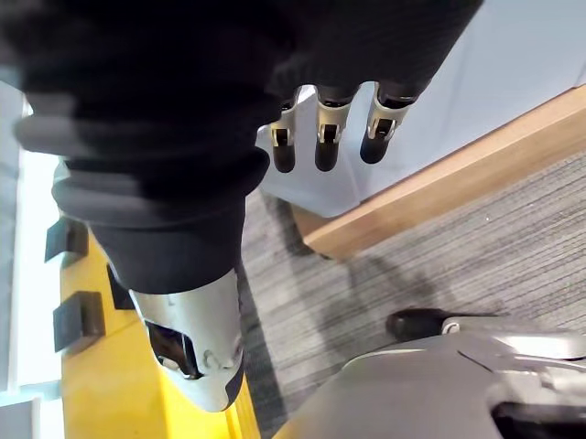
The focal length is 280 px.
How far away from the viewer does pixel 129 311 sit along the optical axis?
0.59 meters

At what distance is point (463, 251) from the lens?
535 mm

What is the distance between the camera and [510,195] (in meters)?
0.52

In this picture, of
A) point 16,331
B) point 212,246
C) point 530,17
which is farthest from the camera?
point 16,331

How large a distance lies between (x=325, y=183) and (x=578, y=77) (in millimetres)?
352

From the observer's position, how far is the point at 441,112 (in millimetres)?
300

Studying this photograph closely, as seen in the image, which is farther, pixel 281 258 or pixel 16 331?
pixel 16 331

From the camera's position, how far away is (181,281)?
0.06 meters

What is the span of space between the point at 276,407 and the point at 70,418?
17.68 inches

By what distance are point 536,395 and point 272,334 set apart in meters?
0.59

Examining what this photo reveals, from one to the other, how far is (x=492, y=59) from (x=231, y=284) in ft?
1.04

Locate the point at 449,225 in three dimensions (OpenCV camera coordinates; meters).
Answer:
(0.328, -0.007, 0.557)

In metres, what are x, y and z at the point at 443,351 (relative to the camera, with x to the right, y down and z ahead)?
(0.104, 0.081, 0.182)

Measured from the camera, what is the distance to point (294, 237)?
708 mm

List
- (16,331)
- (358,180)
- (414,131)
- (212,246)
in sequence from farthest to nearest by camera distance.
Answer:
(16,331) → (358,180) → (414,131) → (212,246)

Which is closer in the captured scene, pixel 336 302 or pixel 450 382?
pixel 450 382

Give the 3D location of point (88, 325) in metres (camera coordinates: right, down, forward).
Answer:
(-0.426, 0.209, 0.604)

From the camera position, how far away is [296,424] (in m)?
0.14

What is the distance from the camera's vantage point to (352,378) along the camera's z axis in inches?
6.80

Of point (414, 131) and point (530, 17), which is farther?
point (414, 131)

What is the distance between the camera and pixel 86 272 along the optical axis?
2.267 ft

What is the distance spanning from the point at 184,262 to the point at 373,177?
35.9cm
